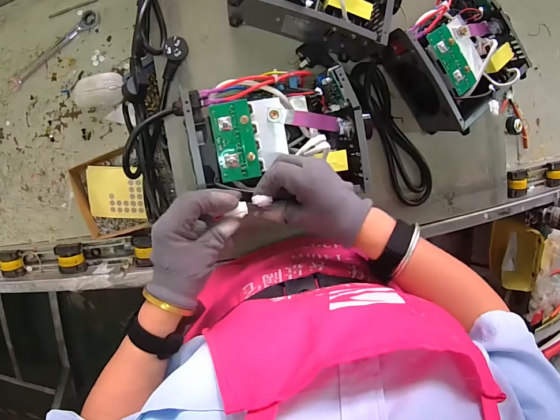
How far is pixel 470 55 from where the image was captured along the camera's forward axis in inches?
17.31

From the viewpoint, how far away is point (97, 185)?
0.532 meters

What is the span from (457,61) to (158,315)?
0.488 meters

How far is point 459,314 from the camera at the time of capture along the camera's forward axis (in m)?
0.328

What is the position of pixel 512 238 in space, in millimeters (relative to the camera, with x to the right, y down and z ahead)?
(588, 78, 744)

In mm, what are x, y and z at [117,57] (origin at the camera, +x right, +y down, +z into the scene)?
(-275, -268, 528)

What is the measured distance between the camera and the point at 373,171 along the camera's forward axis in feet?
1.742

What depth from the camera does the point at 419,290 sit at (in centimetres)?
33.7

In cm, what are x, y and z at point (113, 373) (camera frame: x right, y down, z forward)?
(-16.4, 17.5, 31.1)

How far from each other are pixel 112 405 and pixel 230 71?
0.461 metres

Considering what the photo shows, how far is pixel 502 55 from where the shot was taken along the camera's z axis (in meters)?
0.428

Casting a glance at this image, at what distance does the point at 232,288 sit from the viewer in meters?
0.414

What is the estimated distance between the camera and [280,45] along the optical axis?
1.677 feet

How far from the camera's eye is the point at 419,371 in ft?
0.715

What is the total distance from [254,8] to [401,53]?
213 mm
